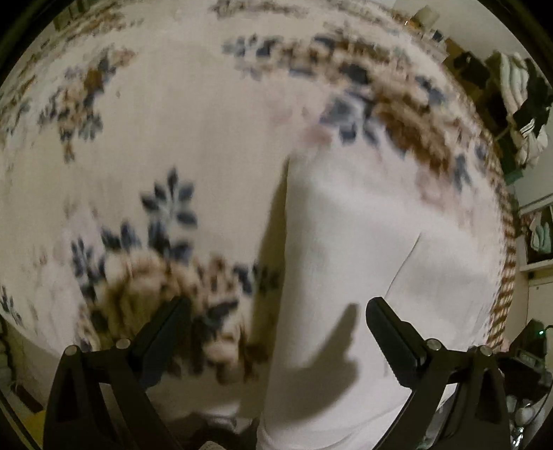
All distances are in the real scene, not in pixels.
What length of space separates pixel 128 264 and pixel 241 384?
145mm

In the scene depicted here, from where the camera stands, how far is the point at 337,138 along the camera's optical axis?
7.66 inches

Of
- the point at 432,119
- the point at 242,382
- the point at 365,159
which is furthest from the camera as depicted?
the point at 432,119

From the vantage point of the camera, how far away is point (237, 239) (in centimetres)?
17.5

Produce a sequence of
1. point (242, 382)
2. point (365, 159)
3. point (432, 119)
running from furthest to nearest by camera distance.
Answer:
1. point (432, 119)
2. point (365, 159)
3. point (242, 382)

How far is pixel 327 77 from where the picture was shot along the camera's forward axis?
8.69 inches

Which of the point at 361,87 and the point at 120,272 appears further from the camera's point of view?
the point at 361,87

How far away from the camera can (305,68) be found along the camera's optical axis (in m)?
0.22

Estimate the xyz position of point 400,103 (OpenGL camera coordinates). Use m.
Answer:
(0.175, 0.174, -0.233)

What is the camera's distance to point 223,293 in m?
0.17

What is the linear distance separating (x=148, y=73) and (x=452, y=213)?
17.24 inches

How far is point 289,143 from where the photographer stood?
0.612ft

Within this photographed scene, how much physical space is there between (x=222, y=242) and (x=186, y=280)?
0.04 m

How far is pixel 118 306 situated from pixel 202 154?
15.7cm

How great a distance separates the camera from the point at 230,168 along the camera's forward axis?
17.7 cm

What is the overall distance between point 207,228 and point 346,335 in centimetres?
13.6

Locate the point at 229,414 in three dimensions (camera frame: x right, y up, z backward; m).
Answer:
(-0.044, -0.174, -0.138)

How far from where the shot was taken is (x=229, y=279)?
17.2 cm

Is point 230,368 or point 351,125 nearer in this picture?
point 230,368

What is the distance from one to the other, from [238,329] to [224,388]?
6.0 cm

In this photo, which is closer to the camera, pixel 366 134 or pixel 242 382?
pixel 242 382

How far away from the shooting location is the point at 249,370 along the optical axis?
0.15 meters

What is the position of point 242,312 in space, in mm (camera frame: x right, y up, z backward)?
(-28, -73, -168)
